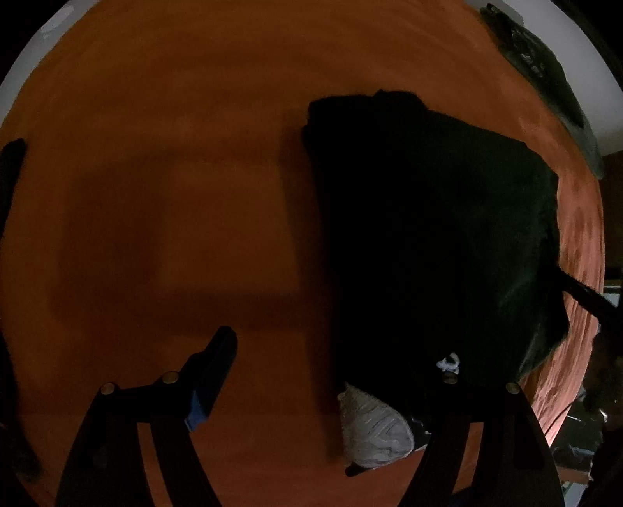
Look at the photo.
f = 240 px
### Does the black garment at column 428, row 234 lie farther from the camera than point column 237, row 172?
no

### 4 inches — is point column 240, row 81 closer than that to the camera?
no

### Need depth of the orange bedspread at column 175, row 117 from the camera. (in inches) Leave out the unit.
6.1

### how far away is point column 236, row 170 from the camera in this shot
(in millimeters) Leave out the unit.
166

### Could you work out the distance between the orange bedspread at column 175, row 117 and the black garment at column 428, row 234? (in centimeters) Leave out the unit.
22.0

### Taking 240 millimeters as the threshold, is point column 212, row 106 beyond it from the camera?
no

